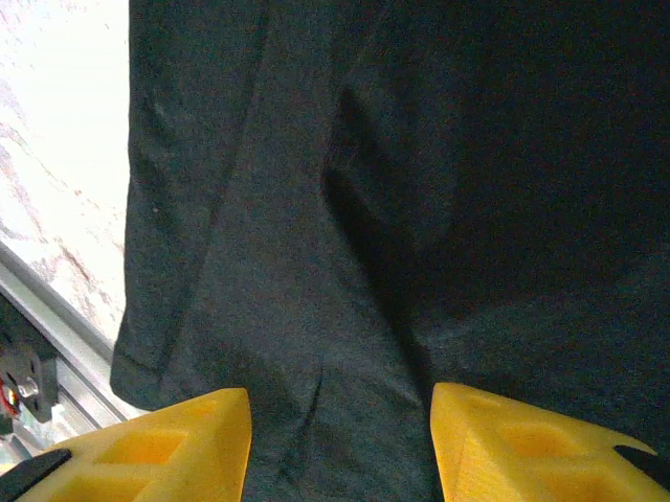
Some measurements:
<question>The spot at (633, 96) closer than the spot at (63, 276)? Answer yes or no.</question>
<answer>yes</answer>
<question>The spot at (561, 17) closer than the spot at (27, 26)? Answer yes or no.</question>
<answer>yes</answer>
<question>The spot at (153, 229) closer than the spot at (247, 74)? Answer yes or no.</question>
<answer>no</answer>
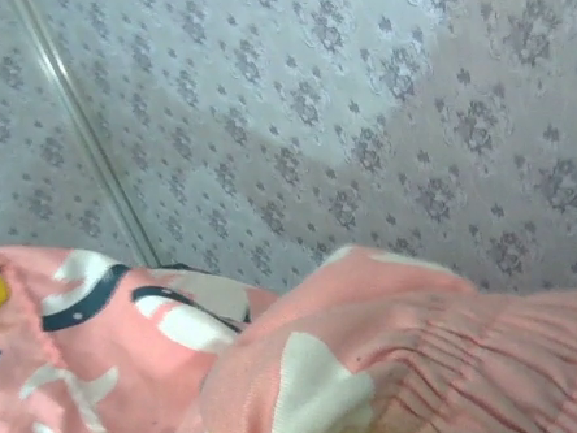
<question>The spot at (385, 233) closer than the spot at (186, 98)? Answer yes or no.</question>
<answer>yes</answer>
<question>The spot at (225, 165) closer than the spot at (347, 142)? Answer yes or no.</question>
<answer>no</answer>
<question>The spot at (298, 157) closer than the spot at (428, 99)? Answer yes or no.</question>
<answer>no</answer>
